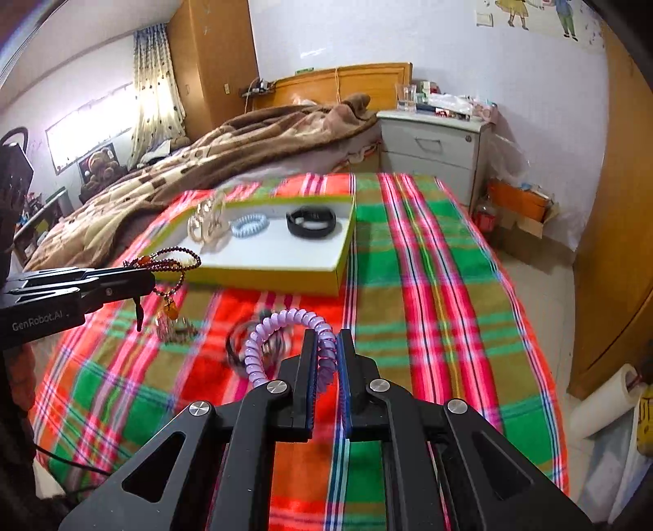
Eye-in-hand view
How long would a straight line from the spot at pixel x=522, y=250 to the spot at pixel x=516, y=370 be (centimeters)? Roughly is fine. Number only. 107
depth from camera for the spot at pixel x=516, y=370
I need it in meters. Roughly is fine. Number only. 0.15
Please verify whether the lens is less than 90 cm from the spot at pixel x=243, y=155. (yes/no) yes
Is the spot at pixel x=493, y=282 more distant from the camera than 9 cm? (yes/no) yes
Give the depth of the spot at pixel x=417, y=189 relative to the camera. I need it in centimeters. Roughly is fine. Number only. 38
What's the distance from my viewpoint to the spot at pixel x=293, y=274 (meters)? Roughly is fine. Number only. 0.22
